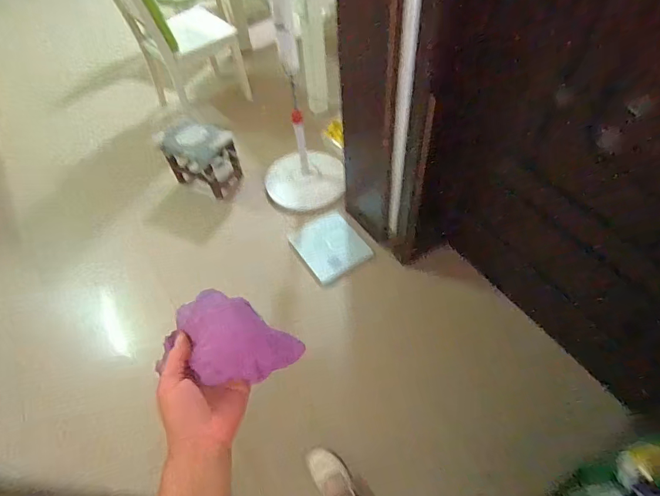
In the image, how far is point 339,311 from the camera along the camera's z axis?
1.57 metres

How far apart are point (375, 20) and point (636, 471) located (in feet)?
3.94

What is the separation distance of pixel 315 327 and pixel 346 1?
3.752 feet

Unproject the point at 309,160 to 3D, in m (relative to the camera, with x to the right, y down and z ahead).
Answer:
(-0.102, -0.441, 2.017)

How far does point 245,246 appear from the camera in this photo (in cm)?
180.1

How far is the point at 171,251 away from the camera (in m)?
1.79

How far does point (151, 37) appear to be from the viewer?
6.672ft

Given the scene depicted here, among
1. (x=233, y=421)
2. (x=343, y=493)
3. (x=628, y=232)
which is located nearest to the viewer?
(x=233, y=421)

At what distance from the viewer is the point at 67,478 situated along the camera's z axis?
1612 mm

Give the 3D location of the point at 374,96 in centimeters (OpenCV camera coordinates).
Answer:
(14.1, -47.6, 125.6)

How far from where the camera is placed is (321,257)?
1720 millimetres

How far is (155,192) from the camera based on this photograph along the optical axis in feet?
7.34

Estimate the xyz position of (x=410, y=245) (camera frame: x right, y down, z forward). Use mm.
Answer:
(309, -8, 1527)

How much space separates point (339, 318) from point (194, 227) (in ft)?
3.27

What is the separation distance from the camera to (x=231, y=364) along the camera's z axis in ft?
1.34

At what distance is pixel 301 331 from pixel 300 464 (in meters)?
0.49

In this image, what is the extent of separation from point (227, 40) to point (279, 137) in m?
0.62

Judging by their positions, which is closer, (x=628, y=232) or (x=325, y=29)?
(x=628, y=232)

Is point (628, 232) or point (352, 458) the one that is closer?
point (628, 232)

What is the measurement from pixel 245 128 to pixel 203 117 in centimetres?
26.2

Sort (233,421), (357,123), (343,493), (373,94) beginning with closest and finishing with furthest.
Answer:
(233,421)
(343,493)
(373,94)
(357,123)

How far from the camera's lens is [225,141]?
1900 mm

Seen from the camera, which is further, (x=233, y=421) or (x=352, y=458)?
(x=352, y=458)
